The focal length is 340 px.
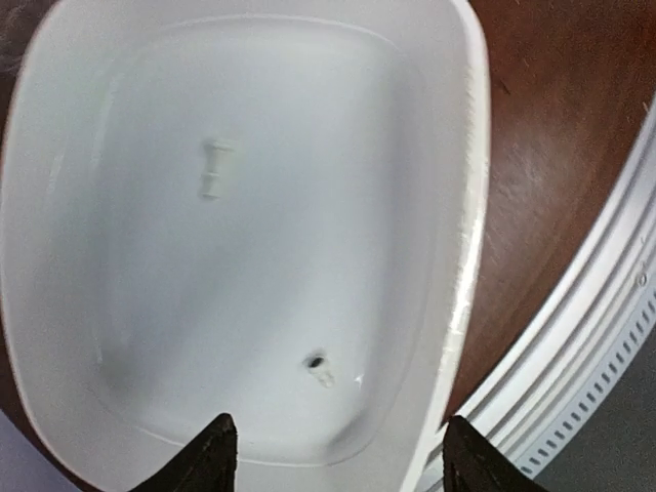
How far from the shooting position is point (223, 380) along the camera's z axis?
0.771 feet

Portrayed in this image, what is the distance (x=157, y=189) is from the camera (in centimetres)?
22.0

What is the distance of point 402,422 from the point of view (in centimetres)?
17.9

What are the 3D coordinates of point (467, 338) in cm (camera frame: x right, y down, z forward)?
(9.3, 5.9, 23.0)

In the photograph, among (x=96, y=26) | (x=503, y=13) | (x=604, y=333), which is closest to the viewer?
(x=96, y=26)

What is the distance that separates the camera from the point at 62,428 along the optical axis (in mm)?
164

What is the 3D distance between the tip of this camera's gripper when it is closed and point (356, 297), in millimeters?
135

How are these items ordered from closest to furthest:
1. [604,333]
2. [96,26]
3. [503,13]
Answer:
1. [96,26]
2. [503,13]
3. [604,333]

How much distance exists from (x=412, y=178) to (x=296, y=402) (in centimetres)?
17.6

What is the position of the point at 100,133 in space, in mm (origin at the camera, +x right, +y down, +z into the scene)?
(-182, -94, 211)

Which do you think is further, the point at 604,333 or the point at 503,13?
the point at 604,333

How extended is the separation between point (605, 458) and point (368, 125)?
392 millimetres

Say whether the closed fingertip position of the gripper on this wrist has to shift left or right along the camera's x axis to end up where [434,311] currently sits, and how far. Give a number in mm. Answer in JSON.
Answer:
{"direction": "right", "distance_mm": 47}

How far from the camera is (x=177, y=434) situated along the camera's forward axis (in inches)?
8.68

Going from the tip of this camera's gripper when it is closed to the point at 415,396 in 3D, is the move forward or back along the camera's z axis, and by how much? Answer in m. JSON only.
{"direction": "forward", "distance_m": 0.076}

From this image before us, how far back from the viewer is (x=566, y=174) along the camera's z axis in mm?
214

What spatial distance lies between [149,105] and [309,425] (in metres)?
0.266

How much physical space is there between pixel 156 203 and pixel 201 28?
0.444 ft

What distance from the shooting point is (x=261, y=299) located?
227 mm

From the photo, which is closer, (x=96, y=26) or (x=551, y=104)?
(x=96, y=26)

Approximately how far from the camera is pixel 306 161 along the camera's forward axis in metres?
0.216

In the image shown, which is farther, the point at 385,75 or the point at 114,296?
the point at 114,296

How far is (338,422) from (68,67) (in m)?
0.311

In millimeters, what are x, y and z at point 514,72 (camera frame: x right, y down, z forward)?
(130, -135, 206)

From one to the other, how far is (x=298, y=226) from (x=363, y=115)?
84 millimetres

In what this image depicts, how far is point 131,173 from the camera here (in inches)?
8.60

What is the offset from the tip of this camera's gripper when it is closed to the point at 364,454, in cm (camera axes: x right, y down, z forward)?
(1.7, 8.4, 11.8)
